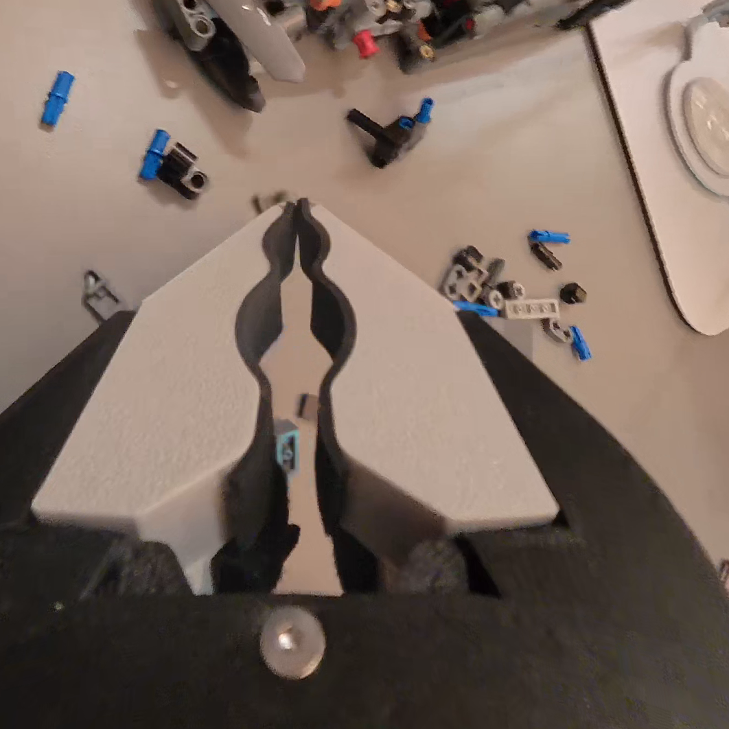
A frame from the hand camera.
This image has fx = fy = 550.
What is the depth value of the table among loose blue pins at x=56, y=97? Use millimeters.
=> Approximately 135 mm.
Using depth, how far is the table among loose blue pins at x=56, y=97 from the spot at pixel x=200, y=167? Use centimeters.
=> Estimated: 4.6 cm.
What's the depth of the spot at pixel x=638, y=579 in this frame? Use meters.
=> About 0.068 m.
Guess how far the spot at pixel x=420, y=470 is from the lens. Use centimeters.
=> The spot at pixel x=420, y=470 sits about 7.4 cm away.
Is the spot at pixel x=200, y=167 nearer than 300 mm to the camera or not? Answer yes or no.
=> yes
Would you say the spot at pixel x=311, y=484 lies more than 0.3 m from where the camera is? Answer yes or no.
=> no
